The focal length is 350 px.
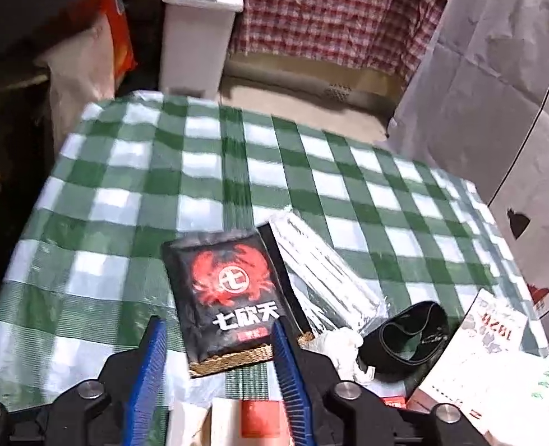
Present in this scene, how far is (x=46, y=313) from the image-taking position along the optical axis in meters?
0.151

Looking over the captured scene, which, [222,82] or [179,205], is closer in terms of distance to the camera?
[179,205]

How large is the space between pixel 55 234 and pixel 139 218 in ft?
0.188

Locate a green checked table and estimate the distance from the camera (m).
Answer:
(220, 165), 0.280 m

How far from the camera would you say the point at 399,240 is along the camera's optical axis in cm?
28.8

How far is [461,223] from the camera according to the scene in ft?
1.136

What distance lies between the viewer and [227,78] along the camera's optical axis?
111.3 cm

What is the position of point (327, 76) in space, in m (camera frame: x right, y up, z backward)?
(0.203, 0.519, -1.149)

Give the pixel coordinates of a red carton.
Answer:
(266, 436)

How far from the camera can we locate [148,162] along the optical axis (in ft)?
0.838

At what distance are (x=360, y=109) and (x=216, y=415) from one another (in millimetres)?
1307

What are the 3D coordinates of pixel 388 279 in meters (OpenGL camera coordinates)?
(0.088, -0.041, -0.251)

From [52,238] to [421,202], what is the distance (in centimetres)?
33.9

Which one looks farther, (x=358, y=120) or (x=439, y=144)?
(x=358, y=120)

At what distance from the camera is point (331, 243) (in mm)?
257

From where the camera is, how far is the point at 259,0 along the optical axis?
33.81 inches

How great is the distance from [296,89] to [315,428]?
48.62 inches

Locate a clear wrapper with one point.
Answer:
(327, 283)

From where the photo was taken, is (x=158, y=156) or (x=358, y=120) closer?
(x=158, y=156)

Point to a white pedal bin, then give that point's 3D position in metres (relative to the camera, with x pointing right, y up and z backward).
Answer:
[201,36], at (-0.164, 0.460, -0.745)

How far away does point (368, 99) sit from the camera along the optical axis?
123.4 cm

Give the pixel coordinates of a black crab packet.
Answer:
(226, 294)
